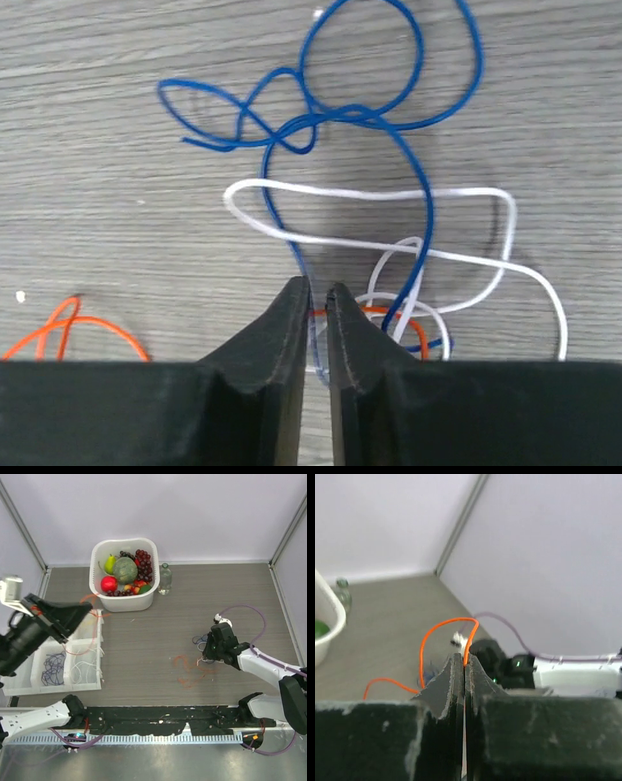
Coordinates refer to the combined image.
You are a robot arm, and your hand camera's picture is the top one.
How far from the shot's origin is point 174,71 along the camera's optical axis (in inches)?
5.98

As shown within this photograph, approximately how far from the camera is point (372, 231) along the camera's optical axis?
146 millimetres

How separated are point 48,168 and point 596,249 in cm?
19.4

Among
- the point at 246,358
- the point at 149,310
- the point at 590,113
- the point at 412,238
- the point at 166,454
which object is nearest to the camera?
the point at 166,454

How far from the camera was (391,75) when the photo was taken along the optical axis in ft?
0.434

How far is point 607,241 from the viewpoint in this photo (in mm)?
126

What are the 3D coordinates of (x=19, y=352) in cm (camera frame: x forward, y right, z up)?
(20.9, -13.4, -5.5)

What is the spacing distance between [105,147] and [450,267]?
0.426 ft

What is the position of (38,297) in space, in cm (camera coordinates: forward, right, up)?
(19.7, -11.8, -2.8)

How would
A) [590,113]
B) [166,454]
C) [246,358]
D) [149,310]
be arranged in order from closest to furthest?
[166,454]
[246,358]
[590,113]
[149,310]

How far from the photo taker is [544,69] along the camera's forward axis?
0.396 ft

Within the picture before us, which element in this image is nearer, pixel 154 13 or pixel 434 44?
pixel 434 44

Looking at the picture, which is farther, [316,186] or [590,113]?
[316,186]

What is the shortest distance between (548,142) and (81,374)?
0.129m

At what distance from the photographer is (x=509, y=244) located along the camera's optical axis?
134mm

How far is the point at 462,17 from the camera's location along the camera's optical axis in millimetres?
123

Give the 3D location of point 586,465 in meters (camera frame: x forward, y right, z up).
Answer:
(0.029, 0.018, -0.016)

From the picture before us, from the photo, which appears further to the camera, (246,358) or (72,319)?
(72,319)

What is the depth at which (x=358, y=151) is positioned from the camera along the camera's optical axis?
0.462 ft

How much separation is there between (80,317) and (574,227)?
0.188 m

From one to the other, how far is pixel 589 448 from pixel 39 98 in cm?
19.6

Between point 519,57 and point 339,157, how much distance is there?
2.28 inches

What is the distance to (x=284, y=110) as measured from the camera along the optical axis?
14.4 cm
